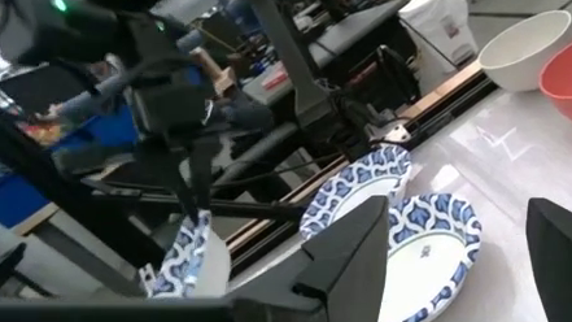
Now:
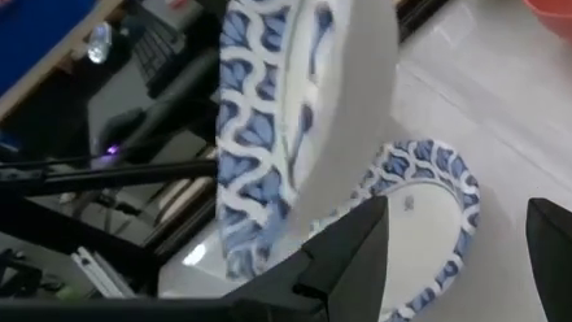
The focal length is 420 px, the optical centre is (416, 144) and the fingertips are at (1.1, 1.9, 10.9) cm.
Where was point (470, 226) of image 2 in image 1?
[468, 260]
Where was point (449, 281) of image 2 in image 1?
[442, 302]
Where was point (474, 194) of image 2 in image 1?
[476, 234]
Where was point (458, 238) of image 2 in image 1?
[456, 269]
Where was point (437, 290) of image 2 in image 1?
[431, 309]
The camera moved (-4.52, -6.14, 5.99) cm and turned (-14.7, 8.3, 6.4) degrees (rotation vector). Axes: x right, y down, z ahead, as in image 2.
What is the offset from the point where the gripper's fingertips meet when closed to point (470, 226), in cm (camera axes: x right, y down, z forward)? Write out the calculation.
Same point in image 1: (468, 260)
Lens distortion: small
Without the rotation = (468, 260) rotated by (14.7, -8.3, -6.4) degrees = (412, 146)
Shift in y = 146 − 226 = -80 px
Pixels from centre = 146 − 144 = 2 px
Depth = (focal length × move down − pixels from centre × move ahead) / shift = (420 × (-6.14) − 2 × 5.99) / (-80) = (-2578.8 − 11.98) / (-80) = -2590.78 / (-80) = 32.4 cm
Right of the camera = (x − centre x) × depth / focal length = (470 − 416) × 32.4 / 420 = 4.2 cm
Down from the camera = (y − centre y) × depth / focal length = (226 − 144) × 32.4 / 420 = 6.3 cm
From the fingertips = (right, down, depth) − fingertips = (4.2, 6.3, 32.4) − (1.1, 1.9, 10.9) = (3.1, 4.4, 21.5) cm
Between the fingers? no
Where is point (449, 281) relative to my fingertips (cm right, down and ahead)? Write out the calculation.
Same point in image 1: (442, 302)
Lens distortion: small
Without the rotation = (442, 302) rotated by (14.7, -8.3, -6.4) degrees = (392, 187)
Shift in y = 187 − 281 = -94 px
Pixels from centre = 187 − 144 = 43 px
Depth = (focal length × move down − pixels from centre × move ahead) / shift = (420 × (-6.14) − 43 × 5.99) / (-94) = (-2578.8 − 257.57) / (-94) = -2836.37 / (-94) = 30.2 cm
Right of the camera = (x − centre x) × depth / focal length = (449 − 416) × 30.2 / 420 = 2.4 cm
Down from the camera = (y − centre y) × depth / focal length = (281 − 144) × 30.2 / 420 = 9.9 cm
From the fingertips = (right, down, depth) − fingertips = (2.4, 9.9, 30.2) − (1.1, 1.9, 10.9) = (1.3, 8.0, 19.3) cm
Between the fingers? no
